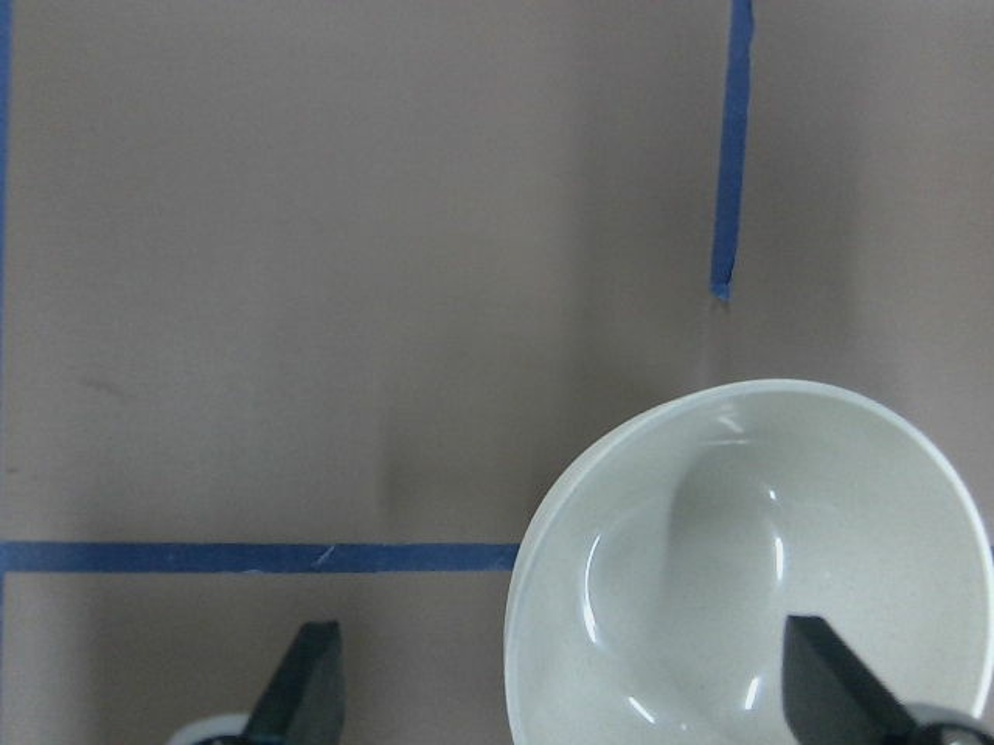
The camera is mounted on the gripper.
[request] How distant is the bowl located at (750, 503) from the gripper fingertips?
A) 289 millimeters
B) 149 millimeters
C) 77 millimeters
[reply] B
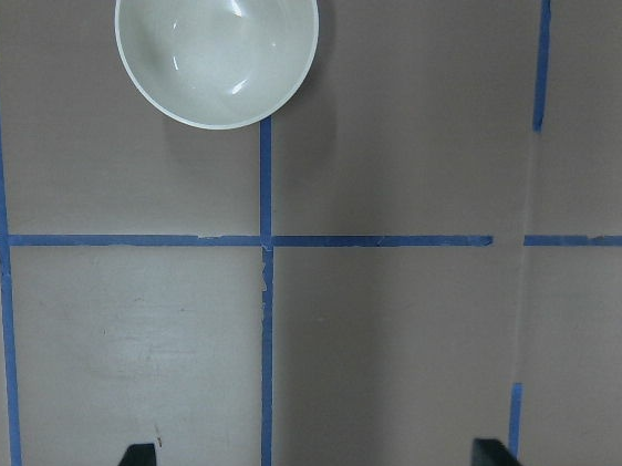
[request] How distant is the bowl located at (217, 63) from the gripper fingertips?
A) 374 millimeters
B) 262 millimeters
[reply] A
